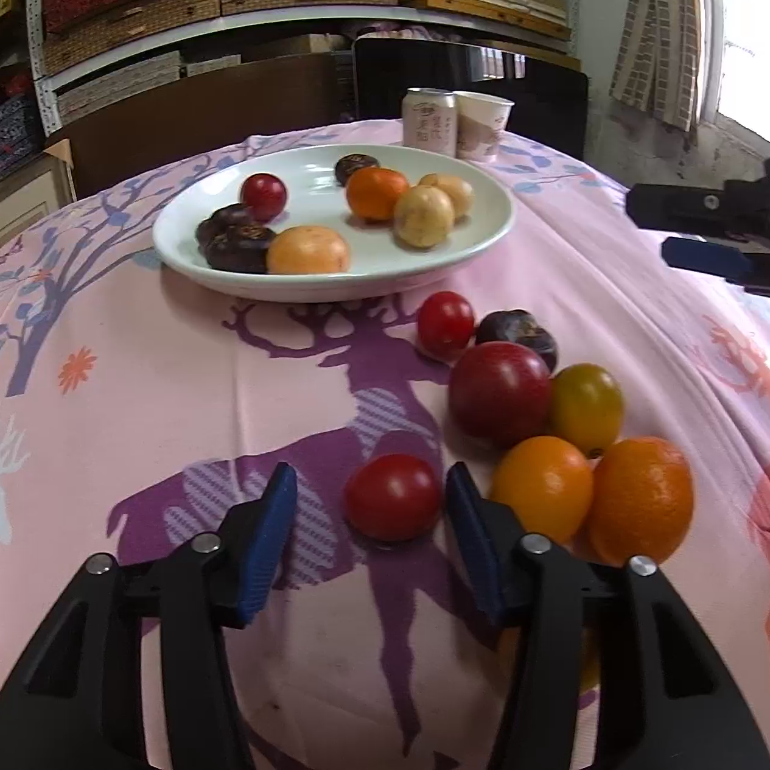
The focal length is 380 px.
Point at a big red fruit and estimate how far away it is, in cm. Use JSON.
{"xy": [499, 393], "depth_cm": 12.2}
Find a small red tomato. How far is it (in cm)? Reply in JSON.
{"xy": [392, 497], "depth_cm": 11.1}
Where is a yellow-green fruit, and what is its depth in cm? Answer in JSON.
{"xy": [587, 408], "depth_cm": 11.9}
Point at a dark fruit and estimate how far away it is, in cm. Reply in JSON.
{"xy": [522, 329], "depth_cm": 16.0}
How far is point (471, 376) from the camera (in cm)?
12.8
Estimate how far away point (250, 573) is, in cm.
7.5
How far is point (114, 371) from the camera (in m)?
0.17
